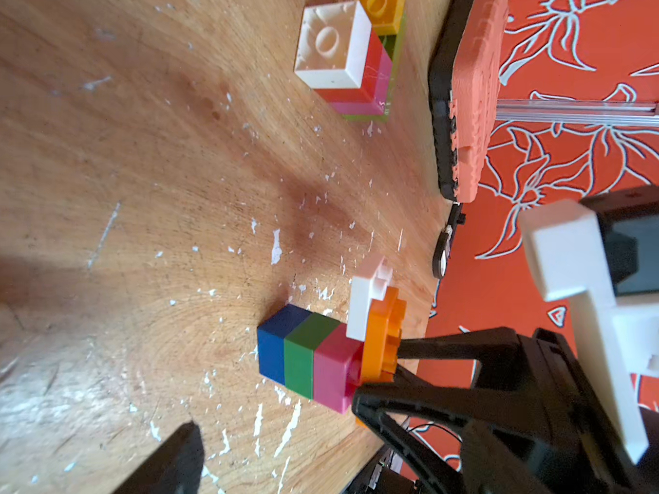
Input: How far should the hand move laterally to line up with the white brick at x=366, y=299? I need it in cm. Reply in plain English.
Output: The sideways correction needed to align the end effector with the white brick at x=366, y=299 is 1.7 cm right.
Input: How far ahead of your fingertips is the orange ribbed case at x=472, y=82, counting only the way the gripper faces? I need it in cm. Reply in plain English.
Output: The gripper's remaining advance to be level with the orange ribbed case at x=472, y=82 is 34.2 cm.
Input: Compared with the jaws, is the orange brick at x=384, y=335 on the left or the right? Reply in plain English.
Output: The orange brick at x=384, y=335 is positioned to the gripper's right.
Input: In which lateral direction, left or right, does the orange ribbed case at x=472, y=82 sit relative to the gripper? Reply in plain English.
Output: To bring the tool in line with the orange ribbed case at x=472, y=82, nudge it right.
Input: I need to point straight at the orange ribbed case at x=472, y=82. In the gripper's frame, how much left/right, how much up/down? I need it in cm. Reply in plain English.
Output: Aligning the claw with the orange ribbed case at x=472, y=82 in the tool frame takes 15.8 cm right and 8.2 cm up.
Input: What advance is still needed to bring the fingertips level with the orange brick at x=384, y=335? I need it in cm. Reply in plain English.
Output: Along where the gripper points, the separation between its tips and the orange brick at x=384, y=335 is 6.2 cm.
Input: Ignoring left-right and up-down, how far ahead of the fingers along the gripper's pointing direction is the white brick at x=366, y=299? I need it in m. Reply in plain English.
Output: The approach-axis offset between the TCP and the white brick at x=366, y=299 is 0.066 m.
